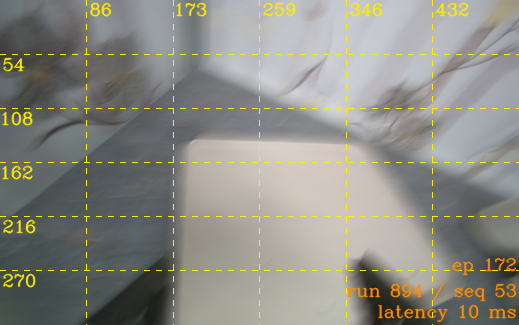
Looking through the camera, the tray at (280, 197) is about 27.8 cm away.
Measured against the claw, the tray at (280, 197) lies right.
